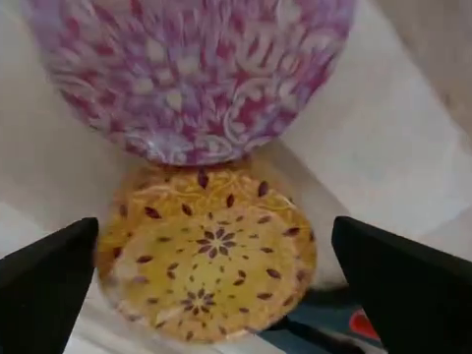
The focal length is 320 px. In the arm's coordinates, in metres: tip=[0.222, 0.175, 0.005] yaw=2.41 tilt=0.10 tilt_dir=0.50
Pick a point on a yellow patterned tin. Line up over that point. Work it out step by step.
Yellow patterned tin: at (206, 257)
Going straight down, the gripper lands at: (220, 232)
Offset right in the picture ≈ -0.005 m
Offset up in the picture ≈ 0.009 m, after correcting for the viewing angle (in raw pixels, the point is below the landing spot)
Picture right, in the arm's axes = (cos(yaw), sin(yaw)) = (cos(2.41), sin(2.41)) = (-0.744, 0.668)
Picture up, in the arm's axes = (-sin(yaw), cos(yaw)) = (-0.668, -0.744)
Move = offset right × picture right + offset up × picture up = -0.005 × (-0.744, 0.668) + 0.009 × (-0.668, -0.744) = (-0.002, -0.010) m
Goal = tip + move = (0.222, 0.175) + (-0.002, -0.010) = (0.220, 0.165) m
Distance to move = √((-0.002)² + (-0.010)²) = 0.010 m
Lined up before moving (within 0.02 m)? 0.010 < 0.02, so yes
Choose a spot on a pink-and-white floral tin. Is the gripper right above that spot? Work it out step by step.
Pink-and-white floral tin: at (192, 73)
Going straight down, the gripper lands at: (220, 232)
Offset right in the picture ≈ -0.009 m
Offset up in the picture ≈ 0.056 m
Picture right, in the arm's axes = (cos(yaw), sin(yaw)) = (cos(2.41), sin(2.41)) = (-0.744, 0.668)
Picture up, in the arm's axes = (-sin(yaw), cos(yaw)) = (-0.668, -0.744)
Move = offset right × picture right + offset up × picture up = -0.009 × (-0.744, 0.668) + 0.056 × (-0.668, -0.744) = (-0.031, -0.048) m
Goal = tip + move = (0.222, 0.175) + (-0.031, -0.048) = (0.191, 0.127) m
Distance to move = √((-0.031)² + (-0.048)²) = 0.057 m
Lined up (within 0.02 m)? 0.057 ≥ 0.02, so no
